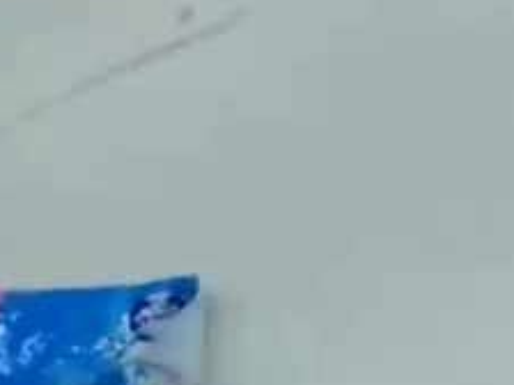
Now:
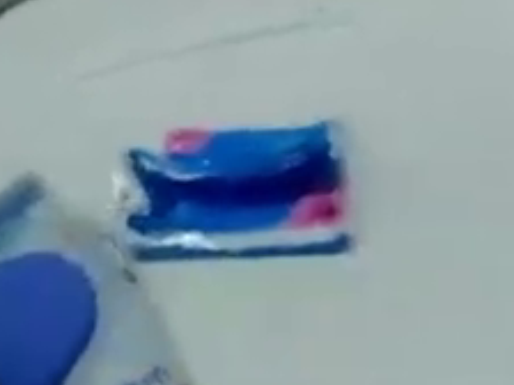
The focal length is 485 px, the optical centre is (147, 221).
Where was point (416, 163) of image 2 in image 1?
[359, 369]
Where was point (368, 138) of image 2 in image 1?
[263, 307]
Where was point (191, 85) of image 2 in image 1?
[5, 200]
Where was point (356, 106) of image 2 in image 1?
[240, 222]
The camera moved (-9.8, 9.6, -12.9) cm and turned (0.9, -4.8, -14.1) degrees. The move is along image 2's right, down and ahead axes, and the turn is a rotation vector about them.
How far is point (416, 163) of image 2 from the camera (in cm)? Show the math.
In image 1: (359, 369)
Lens distortion: too large to triangulate
Depth by eye ≈ 25.4 cm
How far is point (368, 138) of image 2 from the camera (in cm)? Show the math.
In image 1: (263, 307)
Lens distortion: too large to triangulate
Depth by eye ≈ 28.7 cm
